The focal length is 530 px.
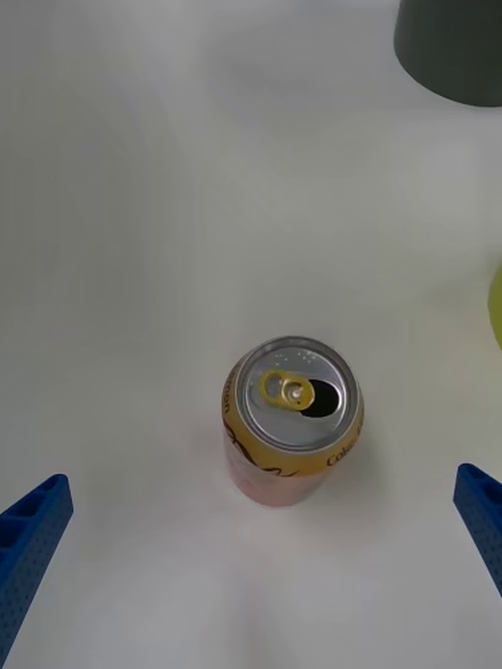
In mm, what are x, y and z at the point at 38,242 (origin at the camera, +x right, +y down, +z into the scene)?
(-163, -71, 405)

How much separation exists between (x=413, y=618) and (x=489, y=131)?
0.430 m

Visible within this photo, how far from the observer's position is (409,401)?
1.211ft

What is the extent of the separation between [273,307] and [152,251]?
0.104 m

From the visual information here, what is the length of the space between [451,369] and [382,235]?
12.6 cm

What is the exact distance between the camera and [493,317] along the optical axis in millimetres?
393

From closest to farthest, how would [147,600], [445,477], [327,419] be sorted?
1. [327,419]
2. [147,600]
3. [445,477]

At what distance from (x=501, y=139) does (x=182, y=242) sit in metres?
0.321

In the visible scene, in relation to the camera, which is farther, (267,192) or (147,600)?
(267,192)

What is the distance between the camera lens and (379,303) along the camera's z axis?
1.325 feet

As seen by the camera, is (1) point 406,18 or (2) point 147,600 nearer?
(2) point 147,600

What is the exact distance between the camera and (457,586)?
0.316 meters

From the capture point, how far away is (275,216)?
0.436 metres

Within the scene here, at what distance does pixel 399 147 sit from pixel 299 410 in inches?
13.58

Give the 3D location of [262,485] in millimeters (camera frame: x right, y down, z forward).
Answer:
(6, 78, 272)

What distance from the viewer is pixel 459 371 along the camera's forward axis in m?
0.380

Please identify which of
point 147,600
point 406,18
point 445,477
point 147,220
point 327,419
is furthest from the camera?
point 406,18

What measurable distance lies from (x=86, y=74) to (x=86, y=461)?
1.203 ft

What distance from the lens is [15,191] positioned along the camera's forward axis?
0.427 meters

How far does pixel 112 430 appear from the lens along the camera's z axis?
1.133 ft

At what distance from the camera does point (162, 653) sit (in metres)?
0.292

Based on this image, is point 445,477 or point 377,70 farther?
point 377,70

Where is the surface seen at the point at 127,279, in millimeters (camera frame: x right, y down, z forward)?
(-92, -41, 397)
